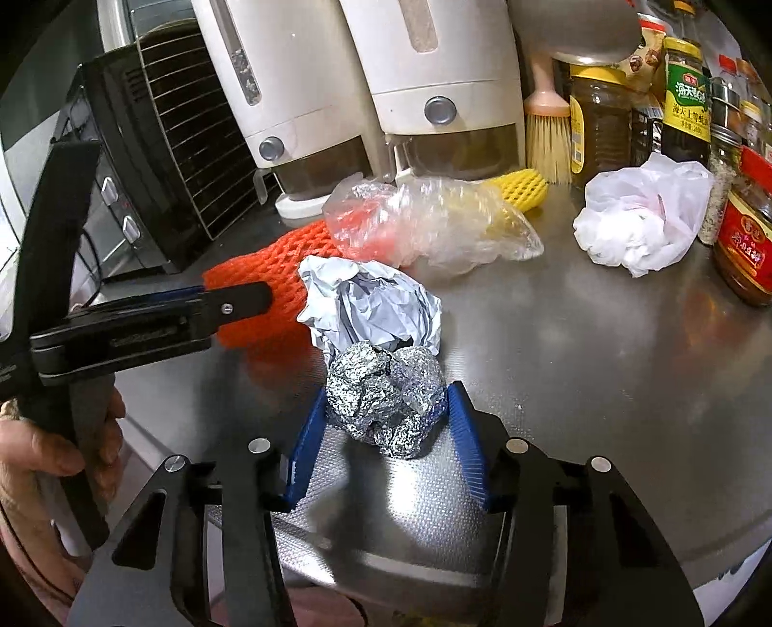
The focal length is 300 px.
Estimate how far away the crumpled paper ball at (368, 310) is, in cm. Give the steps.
Physical size ≈ 6.5 cm
Opposite edges: (301, 309), (441, 312)
Size in pixels = √((441 − 301)² + (312 − 309)²) = 140 px
Distance = focal length × physical size / size in pixels = 300 × 6.5 / 140 = 13.9 cm
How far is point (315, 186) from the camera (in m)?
0.32
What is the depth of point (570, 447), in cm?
9.7
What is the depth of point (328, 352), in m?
0.13
